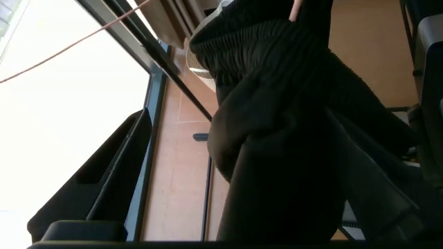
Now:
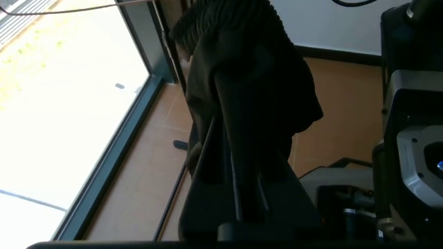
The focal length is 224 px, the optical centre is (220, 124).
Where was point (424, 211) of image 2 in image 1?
out of view
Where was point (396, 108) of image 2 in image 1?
[431, 66]
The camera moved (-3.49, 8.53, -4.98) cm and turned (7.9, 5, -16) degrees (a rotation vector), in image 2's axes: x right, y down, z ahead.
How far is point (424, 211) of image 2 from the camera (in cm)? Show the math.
In image 1: out of view, so can't triangulate
Estimated depth: about 34.5 cm
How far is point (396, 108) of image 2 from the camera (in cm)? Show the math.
In image 1: (431, 66)
Lens distortion: small
With the camera's turn undone = (431, 66) rotated by (-7.9, -5, 16) degrees = (398, 153)
Parallax in y = 153 - 108 = 45 px
Pixels from centre = 153 - 124 = 29 px
Depth = (focal length * move down - pixels from centre * move ahead) / parallax = (224 * 8.53 - 29 * (-4.98)) / 45 = (1910.72 - (-144.42)) / 45 = 2055.14 / 45 = 45.7 cm
